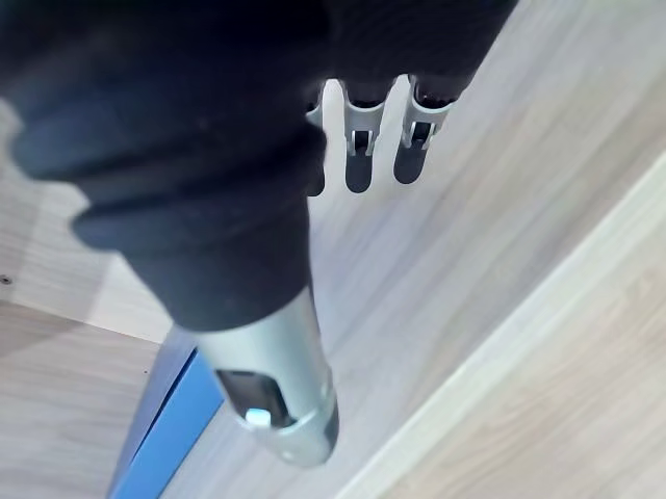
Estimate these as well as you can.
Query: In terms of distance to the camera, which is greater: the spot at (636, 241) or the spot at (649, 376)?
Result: spot at (649, 376)
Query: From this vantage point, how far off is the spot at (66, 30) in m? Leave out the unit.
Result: 0.035
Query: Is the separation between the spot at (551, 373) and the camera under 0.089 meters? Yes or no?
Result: no
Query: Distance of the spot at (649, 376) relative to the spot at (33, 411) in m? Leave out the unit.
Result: 0.522
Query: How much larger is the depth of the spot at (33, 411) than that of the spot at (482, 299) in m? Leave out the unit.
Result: 0.233
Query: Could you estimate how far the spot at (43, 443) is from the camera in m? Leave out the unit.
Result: 0.316
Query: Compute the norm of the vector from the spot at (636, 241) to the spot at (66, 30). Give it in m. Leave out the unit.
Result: 0.135
